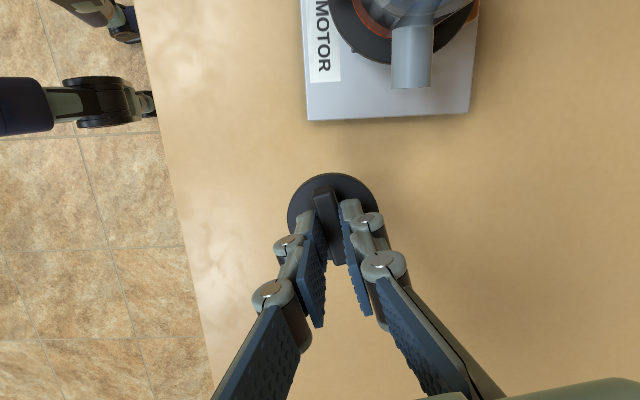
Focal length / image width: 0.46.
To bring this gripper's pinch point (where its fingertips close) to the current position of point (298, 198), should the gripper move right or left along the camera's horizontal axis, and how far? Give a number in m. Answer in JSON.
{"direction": "left", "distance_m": 0.021}

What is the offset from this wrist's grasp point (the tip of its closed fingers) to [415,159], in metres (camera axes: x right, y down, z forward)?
(0.070, -0.054, 0.081)

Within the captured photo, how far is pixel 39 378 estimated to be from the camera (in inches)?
59.14

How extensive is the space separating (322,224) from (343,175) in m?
0.033

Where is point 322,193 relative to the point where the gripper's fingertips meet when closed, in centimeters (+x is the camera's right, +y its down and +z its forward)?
(-0.6, -2.4, 0.4)

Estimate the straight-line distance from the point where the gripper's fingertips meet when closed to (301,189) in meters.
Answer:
0.039

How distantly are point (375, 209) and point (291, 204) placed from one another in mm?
53

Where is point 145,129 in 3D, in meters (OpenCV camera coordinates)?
(-0.625, -0.253, 1.102)

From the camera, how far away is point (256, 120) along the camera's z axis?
0.244m

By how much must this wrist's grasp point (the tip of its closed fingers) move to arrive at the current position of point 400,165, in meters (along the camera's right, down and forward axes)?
(0.059, -0.049, 0.083)

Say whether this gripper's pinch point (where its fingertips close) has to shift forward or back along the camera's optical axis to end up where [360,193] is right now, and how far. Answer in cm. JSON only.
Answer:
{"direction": "forward", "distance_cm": 2.0}

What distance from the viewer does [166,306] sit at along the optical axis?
1.345 meters

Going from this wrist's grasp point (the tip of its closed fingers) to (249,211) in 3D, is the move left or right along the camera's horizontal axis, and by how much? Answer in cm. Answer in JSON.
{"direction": "left", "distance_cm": 6.9}

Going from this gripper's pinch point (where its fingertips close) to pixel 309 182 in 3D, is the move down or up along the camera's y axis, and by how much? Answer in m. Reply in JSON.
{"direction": "up", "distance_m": 0.031}

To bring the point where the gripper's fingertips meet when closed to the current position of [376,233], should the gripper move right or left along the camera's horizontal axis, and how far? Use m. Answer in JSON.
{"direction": "right", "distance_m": 0.018}

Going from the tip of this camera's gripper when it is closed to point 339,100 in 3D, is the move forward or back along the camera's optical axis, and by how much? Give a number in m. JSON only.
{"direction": "forward", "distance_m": 0.057}

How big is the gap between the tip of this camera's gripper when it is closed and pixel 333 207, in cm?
1.7

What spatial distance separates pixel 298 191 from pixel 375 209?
4.9cm

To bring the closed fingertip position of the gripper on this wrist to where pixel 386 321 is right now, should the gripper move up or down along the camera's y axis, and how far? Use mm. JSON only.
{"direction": "down", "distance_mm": 20}

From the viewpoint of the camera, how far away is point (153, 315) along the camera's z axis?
1363 millimetres
